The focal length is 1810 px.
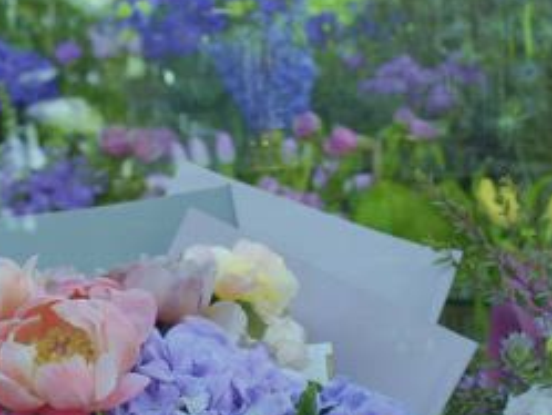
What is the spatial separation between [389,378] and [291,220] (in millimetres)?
131

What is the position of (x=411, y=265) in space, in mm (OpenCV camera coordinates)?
(82, 35, 1101)

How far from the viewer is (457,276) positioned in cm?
111

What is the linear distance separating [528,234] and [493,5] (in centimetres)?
139

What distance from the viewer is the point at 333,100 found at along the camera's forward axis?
8.74ft

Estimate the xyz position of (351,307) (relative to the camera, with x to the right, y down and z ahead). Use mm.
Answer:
(43, 57, 1037)

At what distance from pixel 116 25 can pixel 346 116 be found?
52 cm

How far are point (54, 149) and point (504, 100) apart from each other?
27.1 inches

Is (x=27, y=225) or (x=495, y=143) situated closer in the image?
(x=27, y=225)

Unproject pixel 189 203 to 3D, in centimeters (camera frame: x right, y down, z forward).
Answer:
(-5, 0, 111)

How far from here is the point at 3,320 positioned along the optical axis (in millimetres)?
844

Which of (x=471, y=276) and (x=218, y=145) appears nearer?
(x=471, y=276)

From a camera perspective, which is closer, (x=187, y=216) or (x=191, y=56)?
(x=187, y=216)

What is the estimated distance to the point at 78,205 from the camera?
8.51 ft

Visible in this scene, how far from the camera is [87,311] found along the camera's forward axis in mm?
825

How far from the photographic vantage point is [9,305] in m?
0.85

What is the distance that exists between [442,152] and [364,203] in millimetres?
709

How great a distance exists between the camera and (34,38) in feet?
9.66

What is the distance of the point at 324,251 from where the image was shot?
109 centimetres

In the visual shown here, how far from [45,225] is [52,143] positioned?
1.71 m

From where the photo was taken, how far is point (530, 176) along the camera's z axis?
222cm
